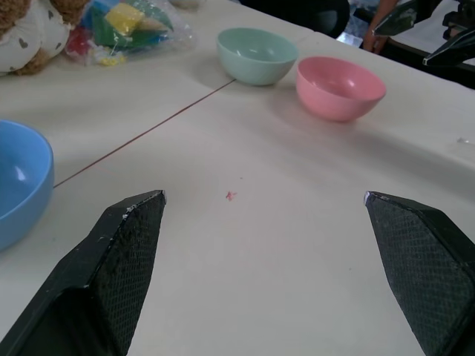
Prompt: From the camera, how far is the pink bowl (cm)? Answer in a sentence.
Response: It's roughly 44.8 cm from the lens.

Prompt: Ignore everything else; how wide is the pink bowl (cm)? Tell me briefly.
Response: Roughly 11.1 cm.

